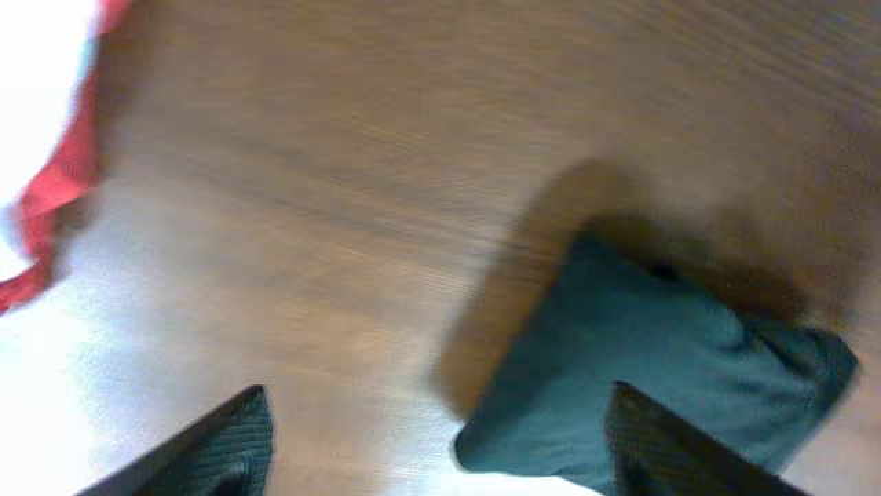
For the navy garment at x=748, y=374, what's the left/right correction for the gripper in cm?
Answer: right: 20.6 centimetres
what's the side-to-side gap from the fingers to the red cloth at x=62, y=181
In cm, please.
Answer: left: 18.6 centimetres
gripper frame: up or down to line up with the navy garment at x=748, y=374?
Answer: down
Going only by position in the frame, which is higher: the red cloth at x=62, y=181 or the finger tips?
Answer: the red cloth at x=62, y=181
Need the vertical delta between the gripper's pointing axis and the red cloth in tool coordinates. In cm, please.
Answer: up: 0.6 centimetres
